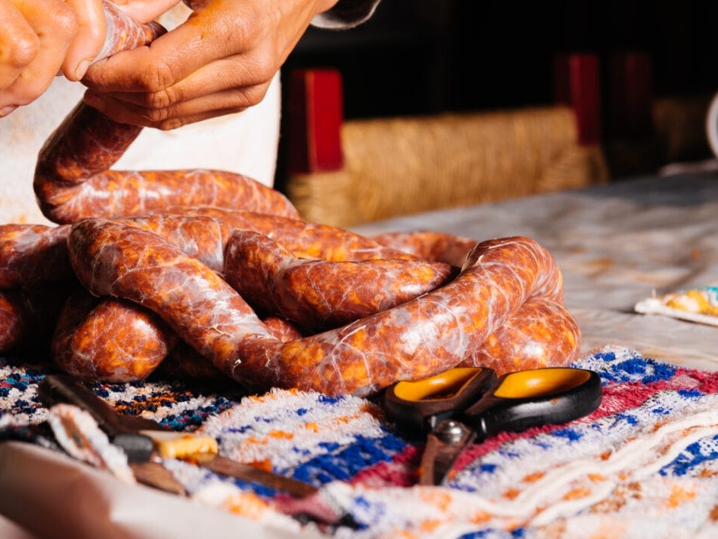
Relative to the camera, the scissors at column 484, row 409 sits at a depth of 87.2 centimetres.
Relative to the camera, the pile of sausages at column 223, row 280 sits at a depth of 97.5 centimetres.
